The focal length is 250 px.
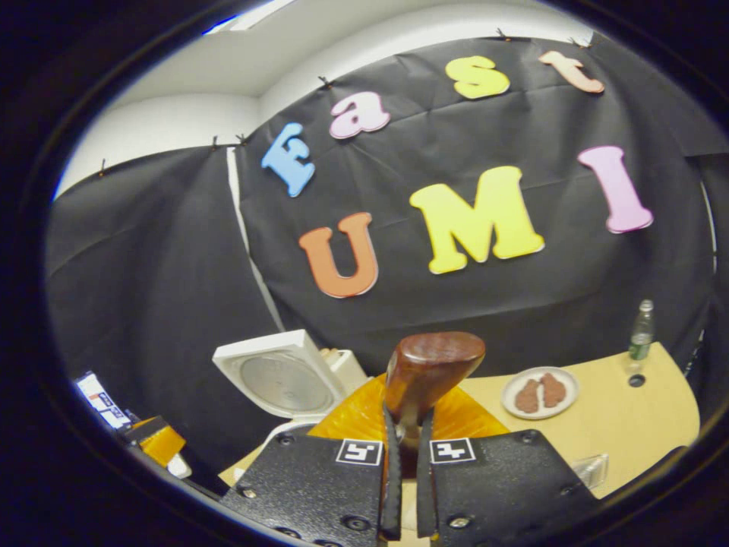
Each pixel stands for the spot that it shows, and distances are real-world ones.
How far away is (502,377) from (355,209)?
0.776 metres

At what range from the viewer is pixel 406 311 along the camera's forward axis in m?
0.778

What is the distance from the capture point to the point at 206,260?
93.3 cm

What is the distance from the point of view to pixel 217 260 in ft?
3.059

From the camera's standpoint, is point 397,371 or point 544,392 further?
point 544,392

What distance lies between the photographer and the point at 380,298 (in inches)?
32.35

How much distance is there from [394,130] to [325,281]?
682mm

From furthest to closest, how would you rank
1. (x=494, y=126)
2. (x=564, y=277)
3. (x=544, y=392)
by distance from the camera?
(x=494, y=126) > (x=564, y=277) > (x=544, y=392)

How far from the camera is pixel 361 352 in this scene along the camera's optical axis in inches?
34.95

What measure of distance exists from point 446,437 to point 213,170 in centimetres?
138.9

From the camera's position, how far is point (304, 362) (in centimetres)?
36.2

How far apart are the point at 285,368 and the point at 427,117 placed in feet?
3.006

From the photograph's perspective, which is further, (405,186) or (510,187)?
(405,186)

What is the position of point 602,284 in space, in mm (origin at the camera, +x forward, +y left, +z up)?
(435, -648, -30)

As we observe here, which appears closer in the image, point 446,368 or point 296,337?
point 446,368

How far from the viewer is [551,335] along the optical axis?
1.754 feet

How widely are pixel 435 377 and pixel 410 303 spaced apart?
71.2 centimetres

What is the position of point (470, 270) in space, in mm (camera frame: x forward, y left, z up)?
(662, -305, 12)

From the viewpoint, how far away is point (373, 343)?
0.856 m

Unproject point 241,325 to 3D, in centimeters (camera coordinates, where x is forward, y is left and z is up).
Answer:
(93.3, 53.6, -24.2)

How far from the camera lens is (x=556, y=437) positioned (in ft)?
0.855

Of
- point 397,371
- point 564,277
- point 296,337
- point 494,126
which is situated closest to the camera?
point 397,371

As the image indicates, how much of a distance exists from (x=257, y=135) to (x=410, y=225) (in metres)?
1.031
